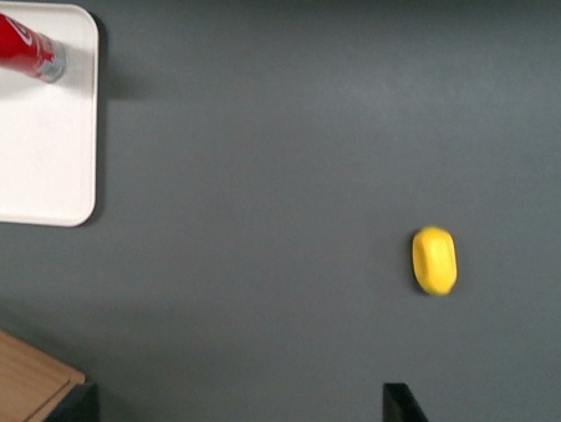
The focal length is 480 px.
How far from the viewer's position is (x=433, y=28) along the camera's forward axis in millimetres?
580

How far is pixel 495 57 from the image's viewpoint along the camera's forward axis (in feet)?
1.913

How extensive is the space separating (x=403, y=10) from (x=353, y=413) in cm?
50.7

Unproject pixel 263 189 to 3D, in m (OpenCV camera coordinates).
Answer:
(-0.022, -0.026, 0.594)

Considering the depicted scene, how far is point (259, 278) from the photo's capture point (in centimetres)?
60.4

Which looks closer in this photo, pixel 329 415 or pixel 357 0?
pixel 357 0

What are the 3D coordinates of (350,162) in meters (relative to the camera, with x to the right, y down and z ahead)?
(0.085, -0.059, 0.592)

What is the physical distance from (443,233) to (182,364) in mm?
366

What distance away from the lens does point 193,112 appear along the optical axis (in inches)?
23.06

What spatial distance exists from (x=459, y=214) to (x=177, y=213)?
1.149 ft

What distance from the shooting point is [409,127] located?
59.0cm

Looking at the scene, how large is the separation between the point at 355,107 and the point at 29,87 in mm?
399

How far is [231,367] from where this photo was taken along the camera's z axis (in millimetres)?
614

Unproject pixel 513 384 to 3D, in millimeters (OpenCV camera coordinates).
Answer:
(301, 225, 619)

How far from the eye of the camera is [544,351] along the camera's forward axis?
0.615m

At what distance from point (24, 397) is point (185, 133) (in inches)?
13.81

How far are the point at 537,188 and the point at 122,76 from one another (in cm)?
52.7

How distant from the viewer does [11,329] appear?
608mm

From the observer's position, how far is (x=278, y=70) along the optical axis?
582 millimetres
